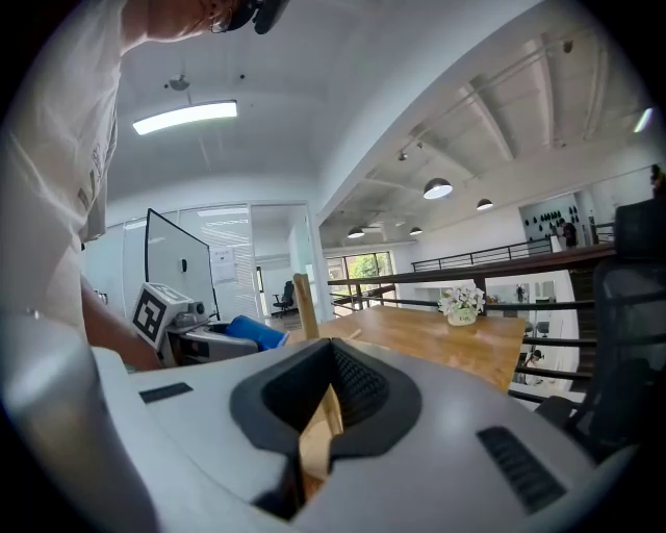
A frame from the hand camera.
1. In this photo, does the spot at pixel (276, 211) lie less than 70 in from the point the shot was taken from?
no
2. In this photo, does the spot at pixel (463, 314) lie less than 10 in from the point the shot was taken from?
no
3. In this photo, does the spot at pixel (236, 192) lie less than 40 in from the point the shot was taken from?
no
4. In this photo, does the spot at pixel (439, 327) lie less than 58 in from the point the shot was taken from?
yes
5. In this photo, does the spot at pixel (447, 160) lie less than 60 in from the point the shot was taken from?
no
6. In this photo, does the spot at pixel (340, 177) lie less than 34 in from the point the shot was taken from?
no
